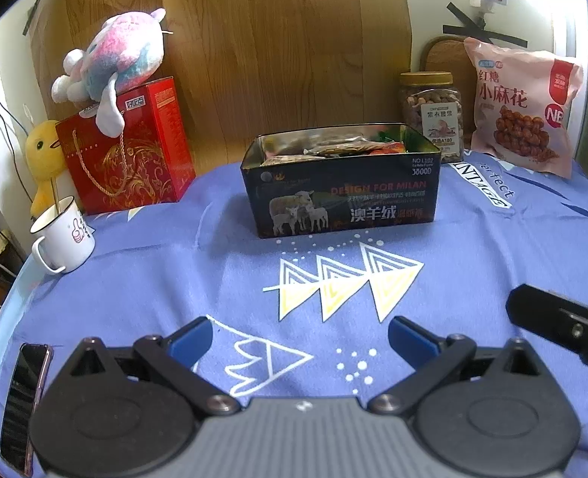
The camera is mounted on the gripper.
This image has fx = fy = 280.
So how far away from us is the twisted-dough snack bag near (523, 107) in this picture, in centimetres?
about 30.5 cm
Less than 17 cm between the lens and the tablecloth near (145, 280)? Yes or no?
no
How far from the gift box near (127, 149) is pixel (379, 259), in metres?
about 0.377 m
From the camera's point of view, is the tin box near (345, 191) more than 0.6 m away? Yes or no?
no
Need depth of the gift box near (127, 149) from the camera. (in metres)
about 0.351 m
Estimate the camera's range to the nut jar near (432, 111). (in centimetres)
about 35.8 cm
